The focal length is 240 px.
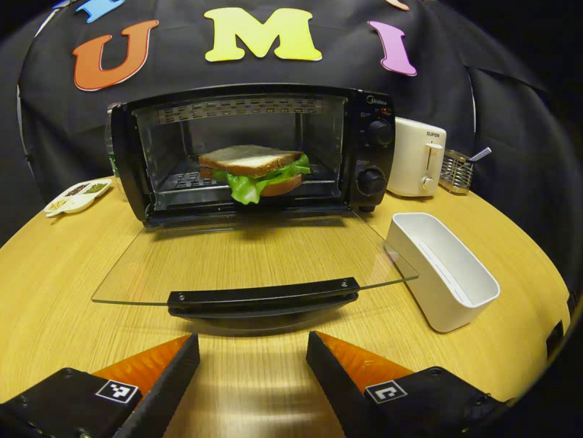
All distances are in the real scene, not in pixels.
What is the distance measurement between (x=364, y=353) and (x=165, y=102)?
0.286 m

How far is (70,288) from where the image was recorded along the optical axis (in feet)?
0.525

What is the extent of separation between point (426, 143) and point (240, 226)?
32.3cm

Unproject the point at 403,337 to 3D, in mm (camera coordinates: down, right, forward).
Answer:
(102, 94, 147)

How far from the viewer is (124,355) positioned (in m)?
0.114

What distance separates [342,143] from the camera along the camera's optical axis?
25.5 cm

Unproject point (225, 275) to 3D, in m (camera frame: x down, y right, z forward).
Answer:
(0.060, -0.061, 0.206)

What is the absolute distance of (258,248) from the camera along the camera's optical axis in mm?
242

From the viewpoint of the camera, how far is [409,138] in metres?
0.309

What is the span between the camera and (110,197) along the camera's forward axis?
35.8 cm

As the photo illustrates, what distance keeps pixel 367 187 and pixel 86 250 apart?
1.244 ft

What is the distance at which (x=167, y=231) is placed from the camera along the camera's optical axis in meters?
0.264

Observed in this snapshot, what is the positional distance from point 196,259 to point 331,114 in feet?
0.828

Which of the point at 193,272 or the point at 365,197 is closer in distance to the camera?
the point at 193,272

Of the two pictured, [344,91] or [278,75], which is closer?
[344,91]

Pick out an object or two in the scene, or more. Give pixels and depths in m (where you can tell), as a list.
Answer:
- white toaster (415,156): 0.322 m
- small wire basket (455,173)
- wooden counter (33,308)
- black electric oven (370,147): 0.248 m
- little tray (78,195): 0.332 m
- glass oven door (253,261)

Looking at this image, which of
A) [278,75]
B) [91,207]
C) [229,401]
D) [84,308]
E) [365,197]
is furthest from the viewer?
[278,75]

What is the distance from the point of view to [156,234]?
25.9cm
